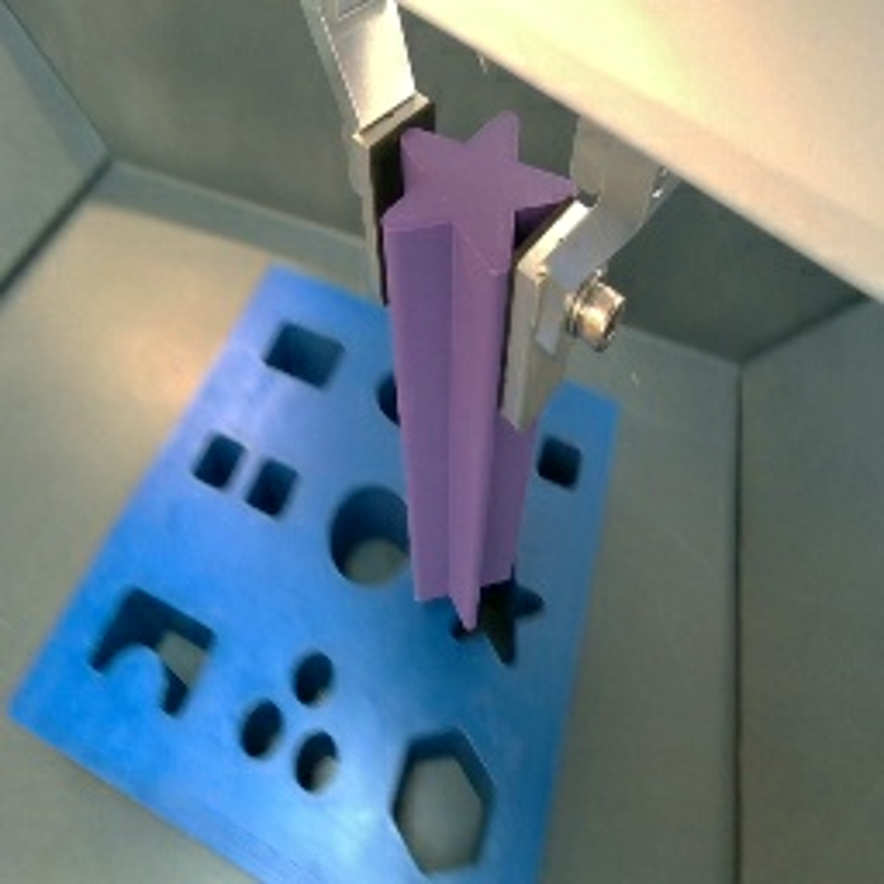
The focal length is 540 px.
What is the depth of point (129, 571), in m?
0.262
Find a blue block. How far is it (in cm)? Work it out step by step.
Pixel: (239, 630)
Opposite edges: (125, 513), (569, 694)
Size in the image = √((569 − 125)² + (694 − 513)²) = 479 px
Actual size ≈ 23.0 cm
Depth = focal length × actual size / size in the image = 540 × 23.0 / 479 = 25.9 cm
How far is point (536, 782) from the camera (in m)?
0.227
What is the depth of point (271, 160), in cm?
41.9
